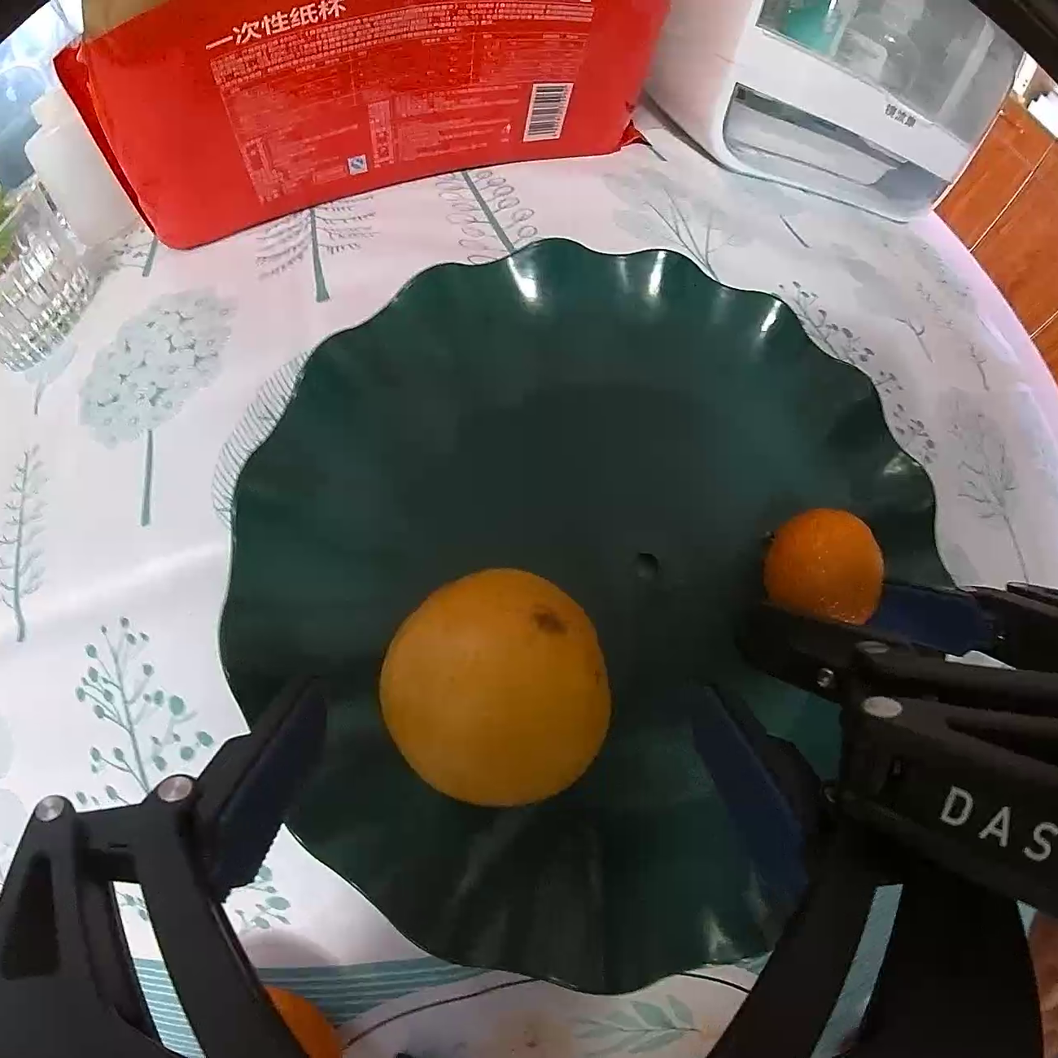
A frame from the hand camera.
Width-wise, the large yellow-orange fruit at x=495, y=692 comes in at 4.8 cm.
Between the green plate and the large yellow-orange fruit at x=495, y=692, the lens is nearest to the large yellow-orange fruit.
